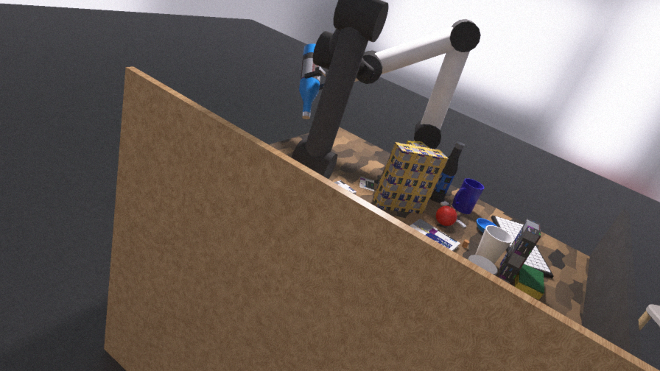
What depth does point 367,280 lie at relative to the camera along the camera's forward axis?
2.637 feet

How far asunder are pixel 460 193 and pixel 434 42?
542 millimetres

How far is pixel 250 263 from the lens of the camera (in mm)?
958

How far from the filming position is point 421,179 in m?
1.437

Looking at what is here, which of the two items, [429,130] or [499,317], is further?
[429,130]

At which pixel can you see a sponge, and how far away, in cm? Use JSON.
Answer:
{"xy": [530, 281], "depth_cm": 128.0}

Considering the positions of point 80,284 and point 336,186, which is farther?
point 80,284

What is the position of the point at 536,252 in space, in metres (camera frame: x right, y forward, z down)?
(0.691, 1.479, 0.225)

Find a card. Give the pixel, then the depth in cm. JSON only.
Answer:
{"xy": [367, 184], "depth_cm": 159.1}

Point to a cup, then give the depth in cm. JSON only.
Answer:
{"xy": [493, 244], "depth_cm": 129.5}

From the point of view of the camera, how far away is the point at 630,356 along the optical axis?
615 millimetres

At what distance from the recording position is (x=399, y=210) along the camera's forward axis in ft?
4.872

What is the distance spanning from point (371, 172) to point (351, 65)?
1.993ft

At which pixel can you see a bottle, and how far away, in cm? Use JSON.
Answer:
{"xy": [309, 83], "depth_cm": 166.0}

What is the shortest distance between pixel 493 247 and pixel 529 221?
0.418 ft

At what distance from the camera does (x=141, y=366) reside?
1.336 meters

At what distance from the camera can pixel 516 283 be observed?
1.283m

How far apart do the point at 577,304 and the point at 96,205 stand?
1963 mm

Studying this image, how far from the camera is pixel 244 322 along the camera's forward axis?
102.0cm

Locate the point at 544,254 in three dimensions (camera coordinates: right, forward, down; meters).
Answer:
(0.740, 1.524, 0.237)

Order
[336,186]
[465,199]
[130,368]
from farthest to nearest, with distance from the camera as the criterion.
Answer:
[465,199], [130,368], [336,186]
